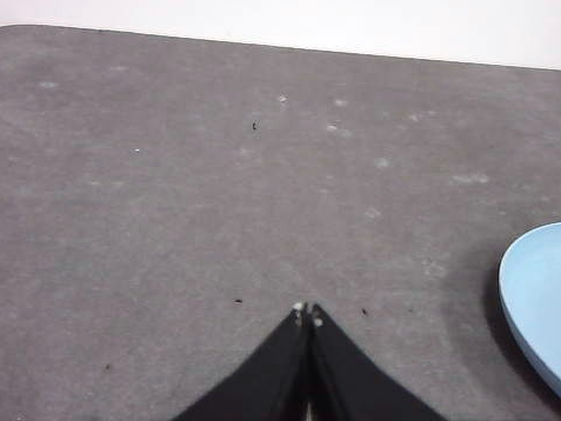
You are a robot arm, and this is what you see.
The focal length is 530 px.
estimated 3D distance, the surface at 536,135 to the surface at 558,376 ... 14.5in
farther object (the surface at 558,376 | the surface at 159,118) ... the surface at 159,118
the surface at 17,396 distance from viewpoint ... 9.6in
which nearer the surface at 531,25 vs the surface at 536,135 ... the surface at 536,135
viewer distance to the surface at 547,352 ... 11.2in
